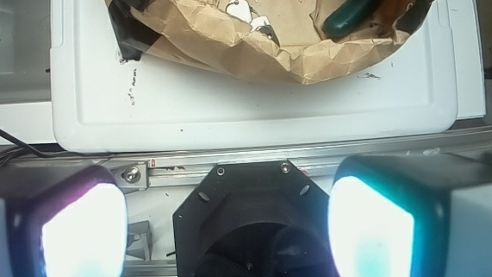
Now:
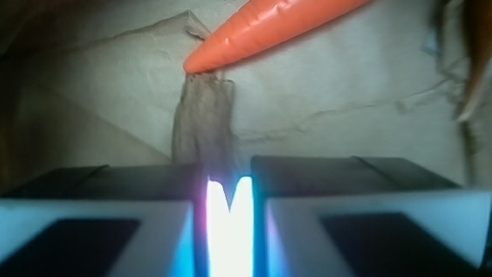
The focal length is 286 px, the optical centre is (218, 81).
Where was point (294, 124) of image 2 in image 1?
out of view
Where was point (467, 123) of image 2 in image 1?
out of view
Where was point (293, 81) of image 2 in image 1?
out of view
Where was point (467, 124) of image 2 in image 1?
out of view
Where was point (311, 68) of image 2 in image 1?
out of view
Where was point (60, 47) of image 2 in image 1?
out of view
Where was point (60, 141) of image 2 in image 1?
out of view
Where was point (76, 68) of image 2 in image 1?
out of view
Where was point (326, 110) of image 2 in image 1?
out of view
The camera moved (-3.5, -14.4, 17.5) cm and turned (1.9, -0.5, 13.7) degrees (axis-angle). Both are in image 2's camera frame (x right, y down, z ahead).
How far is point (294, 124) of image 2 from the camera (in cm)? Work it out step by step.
Match in image 1: out of view, so can't triangulate
Depth by eye: about 13.0 cm
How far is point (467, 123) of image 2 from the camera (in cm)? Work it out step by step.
Match in image 1: out of view, so can't triangulate
Depth by eye: about 12.4 cm
